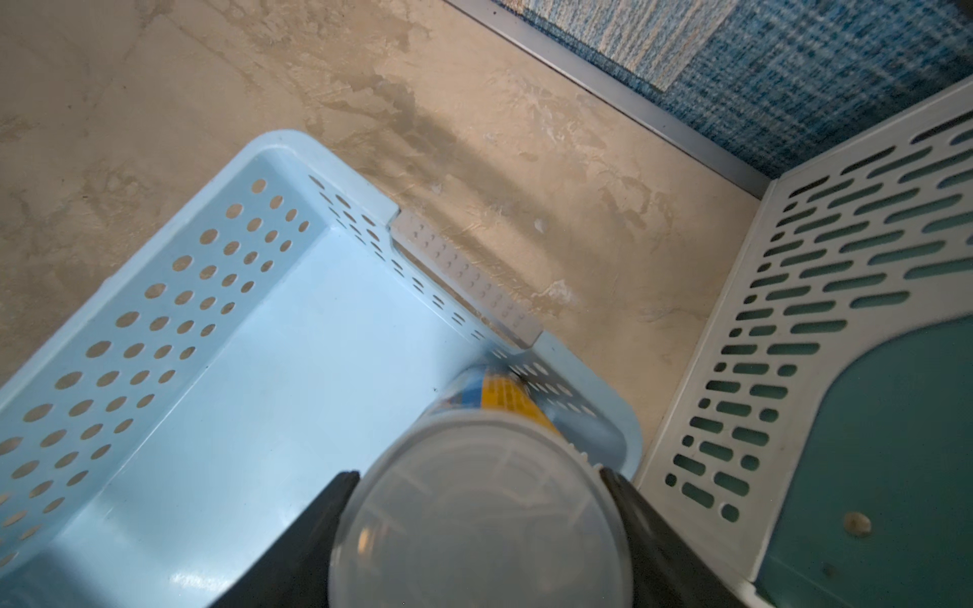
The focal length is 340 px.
For this image, determine the depth of the light blue basket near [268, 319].
Answer: about 217 mm
how much to nudge the hand left or right for the light blue basket
Answer: 136 mm left
